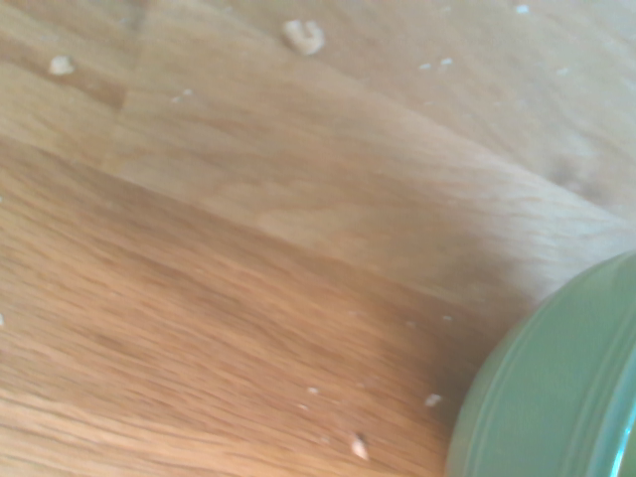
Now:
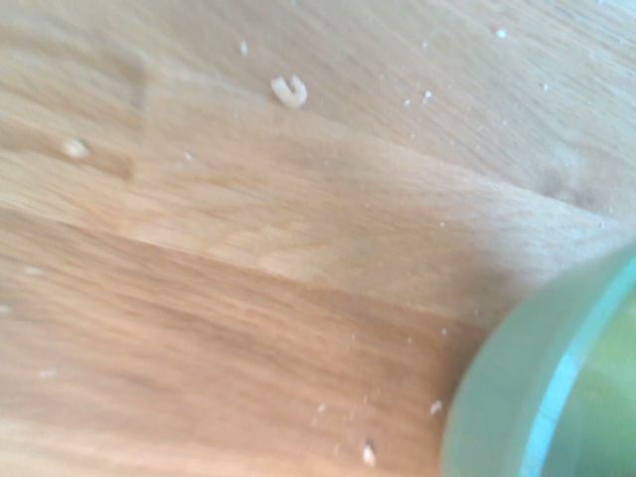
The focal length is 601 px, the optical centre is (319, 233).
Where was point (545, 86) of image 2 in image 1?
[561, 70]
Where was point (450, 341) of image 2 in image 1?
[452, 328]
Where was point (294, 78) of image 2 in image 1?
[309, 23]
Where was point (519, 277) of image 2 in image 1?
[525, 267]
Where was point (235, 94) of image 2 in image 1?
[243, 31]
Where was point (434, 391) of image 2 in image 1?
[432, 381]
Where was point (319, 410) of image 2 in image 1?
[310, 393]
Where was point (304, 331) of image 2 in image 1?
[300, 302]
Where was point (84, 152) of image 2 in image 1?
[71, 72]
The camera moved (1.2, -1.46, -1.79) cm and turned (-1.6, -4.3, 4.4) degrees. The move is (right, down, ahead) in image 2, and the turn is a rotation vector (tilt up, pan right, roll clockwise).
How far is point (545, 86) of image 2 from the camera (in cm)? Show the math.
In image 1: (561, 70)
Lens distortion: small
Without the rotation = (561, 70) rotated by (1.6, 4.3, -4.4) degrees = (603, 25)
Shift in y = 25 − 86 = -61 px
Pixels from centre = 25 − 233 = -208 px
Depth = (focal length × move down − pixels from centre × move ahead) / shift = (601 × (-1.46) − (-208) × (-1.79)) / (-61) = (-877.46 − 372.32) / (-61) = -1249.78 / (-61) = 20.5 cm
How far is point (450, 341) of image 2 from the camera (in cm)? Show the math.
In image 1: (452, 328)
Lens distortion: small
Without the rotation = (452, 328) rotated by (1.6, 4.3, -4.4) degrees = (506, 300)
Shift in x = 506 − 450 = 56 px
Pixels from centre = 506 − 319 = 187 px
Depth = (focal length × move right − pixels from centre × move ahead) / shift = (601 × 1.2 − 187 × (-1.79)) / 56 = (721.2 − (-334.73)) / 56 = 1055.93 / 56 = 18.9 cm
